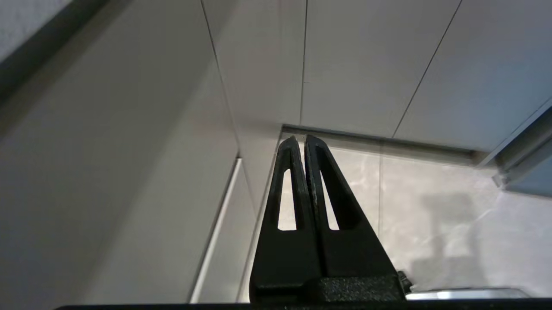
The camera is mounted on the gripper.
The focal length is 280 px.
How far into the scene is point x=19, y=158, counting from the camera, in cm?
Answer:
roughly 13.8 cm
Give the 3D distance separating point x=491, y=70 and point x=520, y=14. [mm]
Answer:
roughly 135 mm
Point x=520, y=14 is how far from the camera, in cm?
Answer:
roughly 55.6 cm
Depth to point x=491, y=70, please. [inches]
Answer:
roughly 26.1 in
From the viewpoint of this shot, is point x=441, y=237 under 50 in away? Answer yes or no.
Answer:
yes
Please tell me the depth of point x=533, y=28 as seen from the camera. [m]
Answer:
roughly 0.572 m
